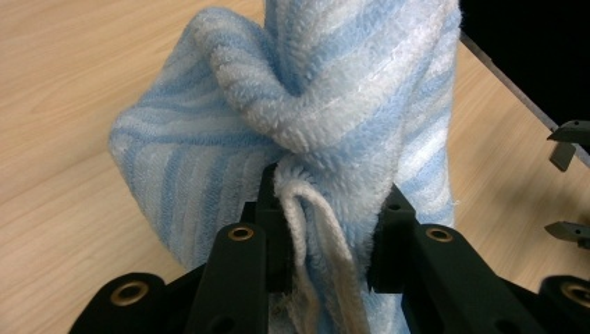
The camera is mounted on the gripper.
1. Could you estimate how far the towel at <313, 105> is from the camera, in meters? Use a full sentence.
From where the picture was taken, the towel at <313, 105> is about 0.072 m away.
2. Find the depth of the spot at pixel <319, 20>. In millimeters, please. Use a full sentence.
Along the camera's viewing axis, the spot at pixel <319, 20> is 74 mm out.
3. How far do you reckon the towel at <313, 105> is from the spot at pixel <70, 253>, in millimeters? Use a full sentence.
The towel at <313, 105> and the spot at pixel <70, 253> sit about 202 mm from each other.
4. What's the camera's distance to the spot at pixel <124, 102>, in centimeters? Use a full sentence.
From the lens, the spot at pixel <124, 102> is about 23.6 cm away.
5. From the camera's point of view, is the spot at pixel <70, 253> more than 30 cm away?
no
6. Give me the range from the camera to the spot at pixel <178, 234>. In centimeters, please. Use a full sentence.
From the lens, the spot at pixel <178, 234> is about 10.2 cm away.
